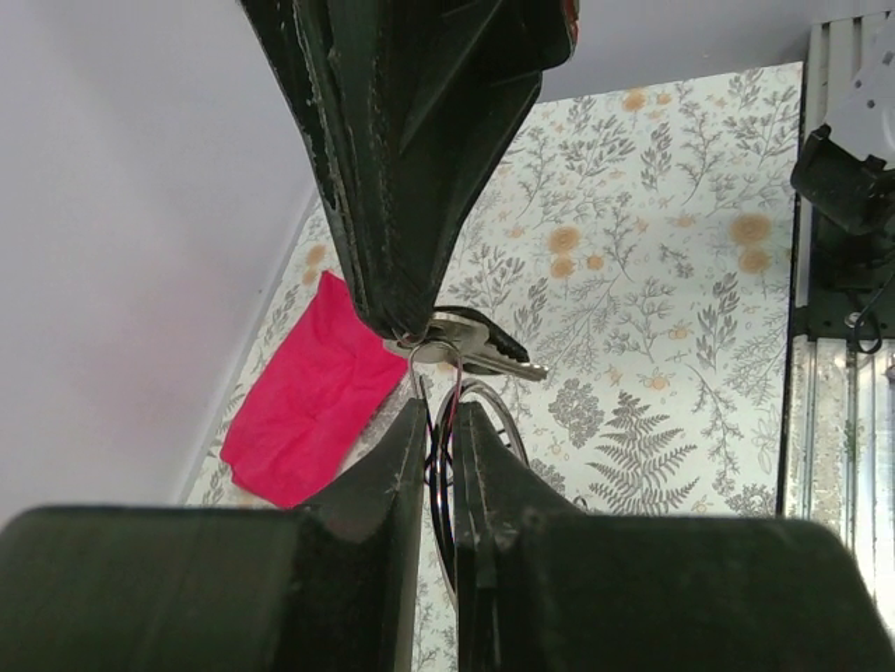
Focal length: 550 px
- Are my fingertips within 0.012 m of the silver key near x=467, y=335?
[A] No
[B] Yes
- [A]
